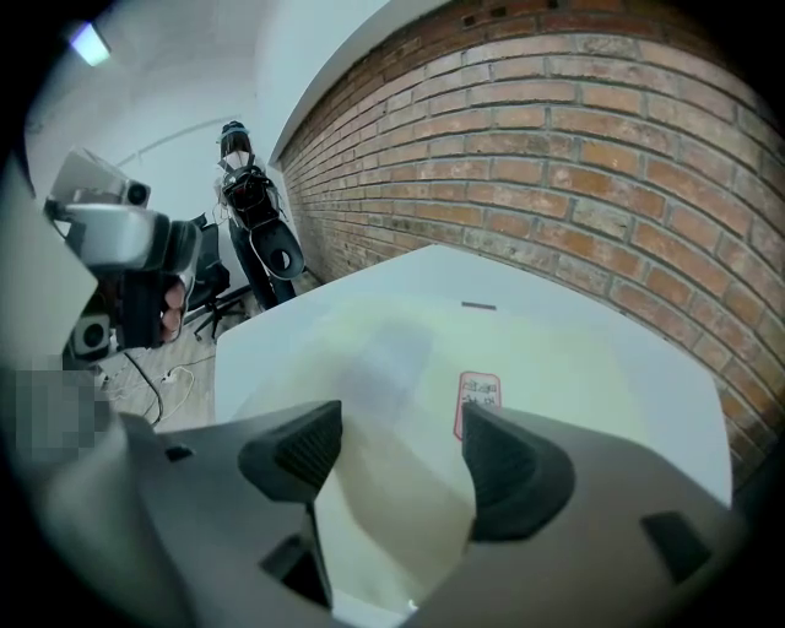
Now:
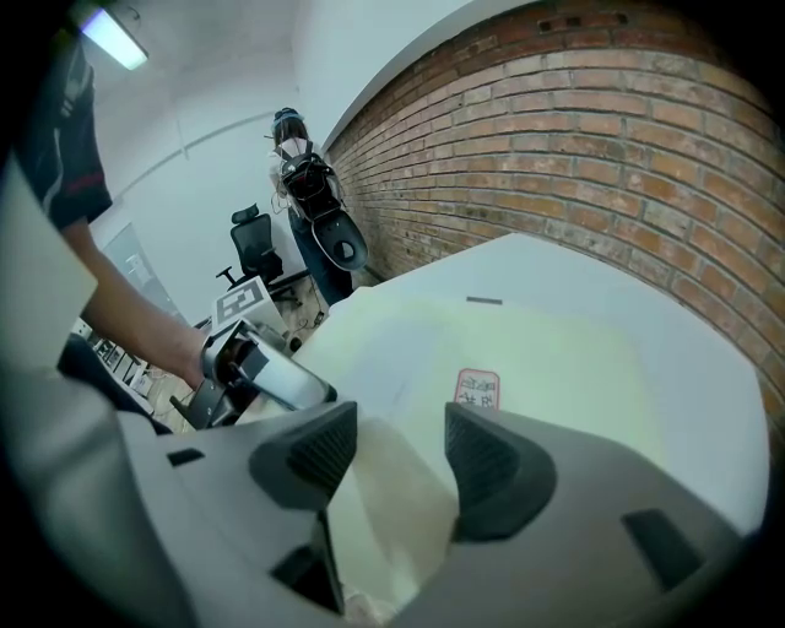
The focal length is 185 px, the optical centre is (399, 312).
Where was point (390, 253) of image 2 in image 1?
[334, 264]
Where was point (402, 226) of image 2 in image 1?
[342, 237]
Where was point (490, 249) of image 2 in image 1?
[395, 265]
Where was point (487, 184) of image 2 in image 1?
[408, 194]
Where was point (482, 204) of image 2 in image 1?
[405, 215]
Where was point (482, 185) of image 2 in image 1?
[404, 196]
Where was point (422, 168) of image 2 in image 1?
[353, 179]
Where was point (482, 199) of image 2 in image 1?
[405, 210]
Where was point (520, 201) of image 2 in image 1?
[438, 211]
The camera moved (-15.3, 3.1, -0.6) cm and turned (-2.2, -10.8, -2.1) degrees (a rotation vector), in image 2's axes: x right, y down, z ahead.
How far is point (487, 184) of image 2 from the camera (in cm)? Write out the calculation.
Same point in image 1: (408, 194)
Lens distortion: too large to triangulate
Depth by eye ≈ 52.2 cm
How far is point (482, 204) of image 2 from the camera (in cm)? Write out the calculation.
Same point in image 1: (405, 215)
Lens distortion: too large to triangulate
Depth by eye ≈ 58.0 cm
